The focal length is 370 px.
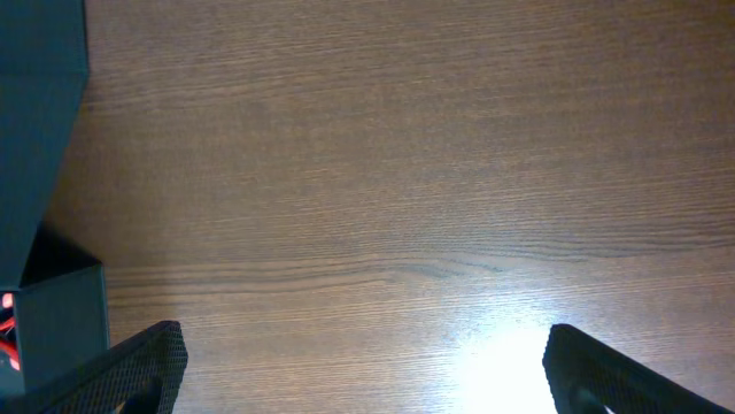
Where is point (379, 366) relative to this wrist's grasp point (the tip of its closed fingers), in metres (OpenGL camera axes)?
(0.014, -0.112, -0.246)

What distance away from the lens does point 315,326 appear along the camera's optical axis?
0.337 meters

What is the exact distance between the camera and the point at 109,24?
1.026 ft

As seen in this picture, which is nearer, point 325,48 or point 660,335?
point 325,48

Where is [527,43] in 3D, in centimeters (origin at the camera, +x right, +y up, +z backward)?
(13.8, 13.7, -31.2)

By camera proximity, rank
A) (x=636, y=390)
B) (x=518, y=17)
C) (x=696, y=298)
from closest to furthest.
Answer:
(x=636, y=390), (x=518, y=17), (x=696, y=298)

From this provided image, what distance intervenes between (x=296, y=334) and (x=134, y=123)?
0.765ft

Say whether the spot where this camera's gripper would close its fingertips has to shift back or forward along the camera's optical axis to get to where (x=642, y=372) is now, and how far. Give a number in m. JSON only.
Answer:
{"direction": "back", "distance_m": 0.027}

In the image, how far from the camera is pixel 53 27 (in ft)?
1.026

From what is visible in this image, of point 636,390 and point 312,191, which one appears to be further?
point 312,191

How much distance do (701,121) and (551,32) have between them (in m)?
0.151

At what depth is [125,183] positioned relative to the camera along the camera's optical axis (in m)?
0.325

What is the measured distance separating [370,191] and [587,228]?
0.195m

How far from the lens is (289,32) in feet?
1.025

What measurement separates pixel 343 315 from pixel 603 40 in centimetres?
32.5

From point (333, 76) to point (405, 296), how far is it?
0.201 m

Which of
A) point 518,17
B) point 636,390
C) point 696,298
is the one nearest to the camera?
point 636,390

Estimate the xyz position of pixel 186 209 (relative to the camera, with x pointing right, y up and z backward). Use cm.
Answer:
(-15.6, -0.4, -32.7)

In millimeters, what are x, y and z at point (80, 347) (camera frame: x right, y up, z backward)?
(-239, -120, -311)

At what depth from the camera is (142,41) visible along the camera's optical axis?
0.314 m

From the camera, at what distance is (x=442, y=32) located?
0.312 metres

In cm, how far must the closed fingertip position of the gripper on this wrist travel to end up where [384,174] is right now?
23.8

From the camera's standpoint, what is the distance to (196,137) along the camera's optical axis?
12.65 inches

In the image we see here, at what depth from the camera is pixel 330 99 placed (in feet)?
1.042

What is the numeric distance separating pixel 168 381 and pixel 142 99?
0.303m

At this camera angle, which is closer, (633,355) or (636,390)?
(636,390)

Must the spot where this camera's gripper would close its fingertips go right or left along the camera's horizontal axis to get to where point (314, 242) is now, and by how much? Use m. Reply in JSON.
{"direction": "left", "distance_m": 0.044}
